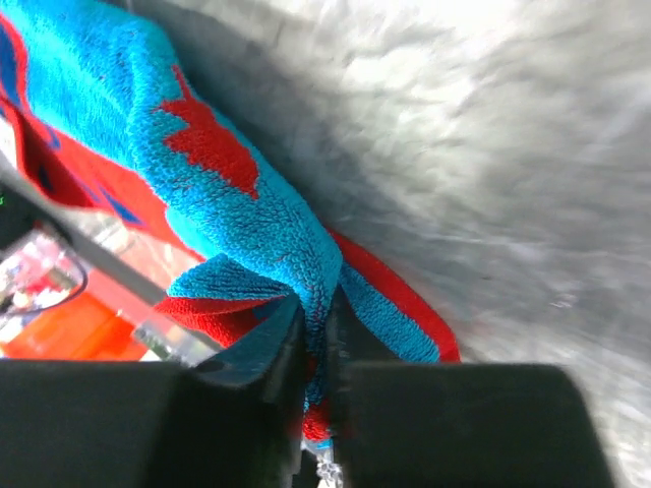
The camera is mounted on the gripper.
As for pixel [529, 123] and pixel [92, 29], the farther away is pixel [92, 29].
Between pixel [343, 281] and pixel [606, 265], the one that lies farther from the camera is pixel [343, 281].
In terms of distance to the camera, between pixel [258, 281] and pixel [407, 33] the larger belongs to pixel [258, 281].
